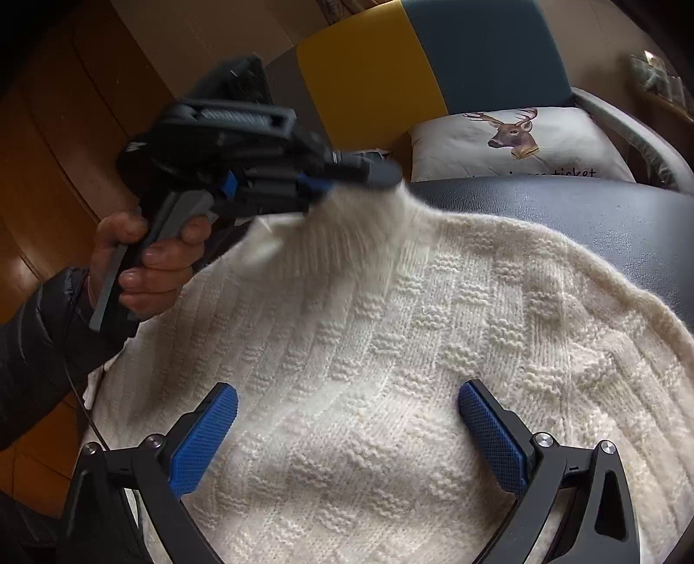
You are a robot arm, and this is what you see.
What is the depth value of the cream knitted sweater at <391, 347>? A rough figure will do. 0.14 m.
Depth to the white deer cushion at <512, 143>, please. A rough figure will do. 0.36 m.
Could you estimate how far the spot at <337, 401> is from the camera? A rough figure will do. 0.13 m.
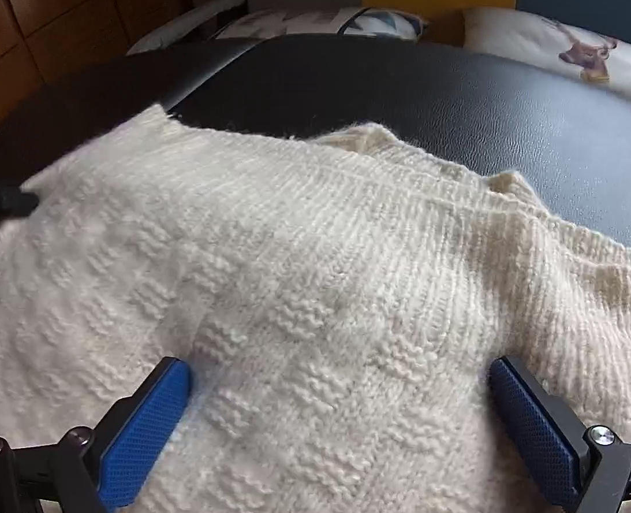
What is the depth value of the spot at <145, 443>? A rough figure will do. 0.08 m.
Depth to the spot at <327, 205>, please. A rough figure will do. 0.15 m.
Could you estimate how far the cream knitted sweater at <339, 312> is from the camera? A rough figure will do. 0.11 m.
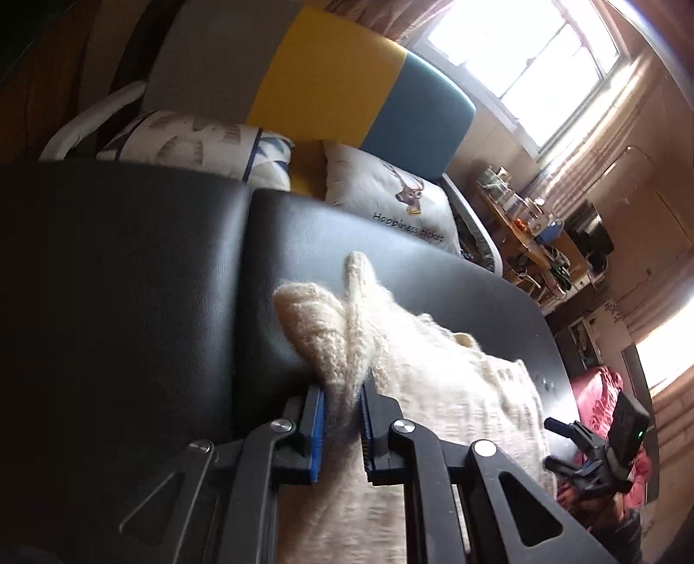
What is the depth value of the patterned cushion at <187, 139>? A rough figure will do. 0.44 m.
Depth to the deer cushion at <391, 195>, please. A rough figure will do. 0.73 m.
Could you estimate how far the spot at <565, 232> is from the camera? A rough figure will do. 1.64 m.
